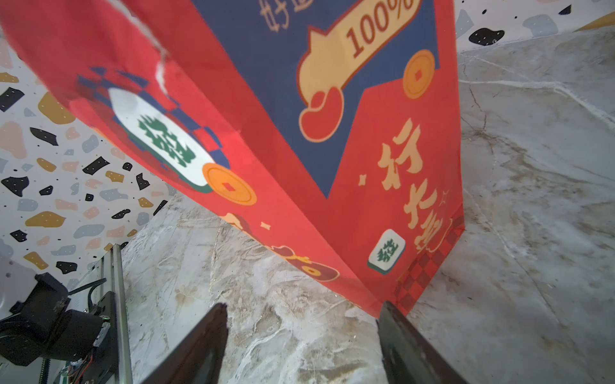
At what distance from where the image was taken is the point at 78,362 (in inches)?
13.75

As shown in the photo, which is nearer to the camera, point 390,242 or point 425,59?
point 425,59

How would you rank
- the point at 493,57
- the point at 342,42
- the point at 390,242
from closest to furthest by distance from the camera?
the point at 342,42 → the point at 390,242 → the point at 493,57

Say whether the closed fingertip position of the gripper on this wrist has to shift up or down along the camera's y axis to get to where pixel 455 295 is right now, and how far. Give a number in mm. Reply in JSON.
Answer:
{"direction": "down", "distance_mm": 34}

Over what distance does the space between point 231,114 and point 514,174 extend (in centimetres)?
28.8

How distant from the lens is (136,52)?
0.054m

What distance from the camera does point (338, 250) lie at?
107 millimetres

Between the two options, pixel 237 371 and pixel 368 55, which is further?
pixel 237 371

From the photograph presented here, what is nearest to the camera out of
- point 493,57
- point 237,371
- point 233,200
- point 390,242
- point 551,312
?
point 233,200

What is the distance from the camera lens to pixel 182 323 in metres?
0.318

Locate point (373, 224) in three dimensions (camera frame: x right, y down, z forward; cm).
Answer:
(3.8, 1.7, 11.7)

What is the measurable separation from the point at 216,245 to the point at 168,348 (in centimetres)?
14.9

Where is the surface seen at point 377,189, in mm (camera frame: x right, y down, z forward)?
(38, -1, 110)

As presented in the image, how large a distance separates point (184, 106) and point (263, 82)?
0.024 meters

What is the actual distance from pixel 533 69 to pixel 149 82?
443 mm

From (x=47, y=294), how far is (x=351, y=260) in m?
0.481

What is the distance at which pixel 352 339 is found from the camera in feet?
0.663

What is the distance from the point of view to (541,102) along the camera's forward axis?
0.256 metres

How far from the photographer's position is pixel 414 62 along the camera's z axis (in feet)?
0.319

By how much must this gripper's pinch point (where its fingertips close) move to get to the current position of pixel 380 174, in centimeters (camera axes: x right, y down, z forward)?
(3.8, -5.8, 1.2)

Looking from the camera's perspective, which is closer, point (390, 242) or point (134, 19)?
point (134, 19)

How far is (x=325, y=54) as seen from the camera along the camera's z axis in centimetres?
7.2

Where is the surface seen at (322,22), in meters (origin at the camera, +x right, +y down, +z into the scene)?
(0.006, -0.051, 0.069)

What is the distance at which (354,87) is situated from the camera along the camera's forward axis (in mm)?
83

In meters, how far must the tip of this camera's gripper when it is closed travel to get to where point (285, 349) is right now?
0.169

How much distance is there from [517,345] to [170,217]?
64.3cm

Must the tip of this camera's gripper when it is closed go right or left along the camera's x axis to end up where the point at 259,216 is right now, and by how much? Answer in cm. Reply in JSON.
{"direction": "left", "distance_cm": 2.1}
